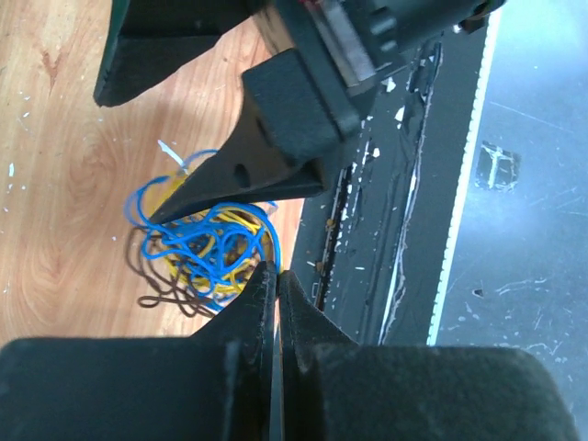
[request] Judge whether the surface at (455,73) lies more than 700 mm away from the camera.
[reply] no
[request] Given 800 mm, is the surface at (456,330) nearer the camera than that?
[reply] yes
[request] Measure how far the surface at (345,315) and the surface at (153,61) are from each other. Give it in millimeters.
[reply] 266 mm
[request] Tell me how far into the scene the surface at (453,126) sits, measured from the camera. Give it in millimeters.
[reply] 390 mm
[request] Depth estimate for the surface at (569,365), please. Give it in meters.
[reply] 0.472 m
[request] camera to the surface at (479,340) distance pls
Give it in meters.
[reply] 0.414 m
